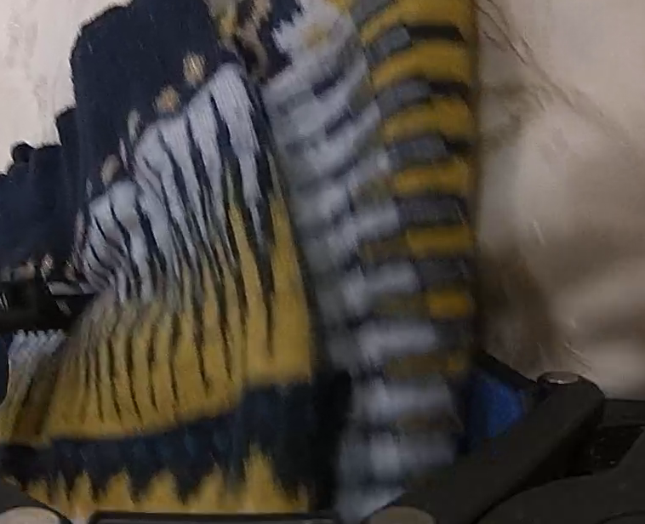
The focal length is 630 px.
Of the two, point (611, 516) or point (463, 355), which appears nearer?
point (611, 516)

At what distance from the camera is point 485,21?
13.6cm

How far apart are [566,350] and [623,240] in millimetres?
25

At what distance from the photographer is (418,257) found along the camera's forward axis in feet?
0.429

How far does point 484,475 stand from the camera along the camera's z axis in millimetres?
71

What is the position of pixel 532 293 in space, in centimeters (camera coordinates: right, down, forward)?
(4.3, 0.7, 12.5)

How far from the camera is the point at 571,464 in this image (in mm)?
84

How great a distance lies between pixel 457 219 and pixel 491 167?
14mm

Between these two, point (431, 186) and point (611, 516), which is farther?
point (431, 186)

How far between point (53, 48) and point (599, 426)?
0.442 meters

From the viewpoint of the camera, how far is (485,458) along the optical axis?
7.5cm

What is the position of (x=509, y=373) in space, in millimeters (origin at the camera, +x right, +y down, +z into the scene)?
(35, 21, 115)

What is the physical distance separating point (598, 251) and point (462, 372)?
35mm

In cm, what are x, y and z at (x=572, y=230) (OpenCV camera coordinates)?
(4.7, -0.5, 11.4)

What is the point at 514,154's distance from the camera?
12.7cm

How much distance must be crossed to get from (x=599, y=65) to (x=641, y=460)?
0.073 meters

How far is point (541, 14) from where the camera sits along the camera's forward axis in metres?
0.121

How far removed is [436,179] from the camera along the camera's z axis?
132mm

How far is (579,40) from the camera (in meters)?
0.113

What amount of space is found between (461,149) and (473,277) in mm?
27
